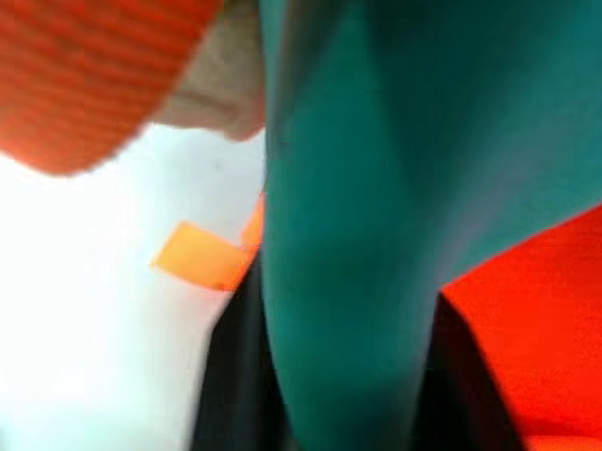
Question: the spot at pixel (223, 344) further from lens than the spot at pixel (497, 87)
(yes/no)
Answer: yes

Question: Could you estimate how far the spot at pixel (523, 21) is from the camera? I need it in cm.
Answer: about 3.6 cm

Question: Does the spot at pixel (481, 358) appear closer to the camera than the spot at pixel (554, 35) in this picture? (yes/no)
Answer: no

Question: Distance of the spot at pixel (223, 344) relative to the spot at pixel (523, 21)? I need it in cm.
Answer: about 5.3 cm

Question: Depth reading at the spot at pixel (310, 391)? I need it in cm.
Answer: about 5.7 cm

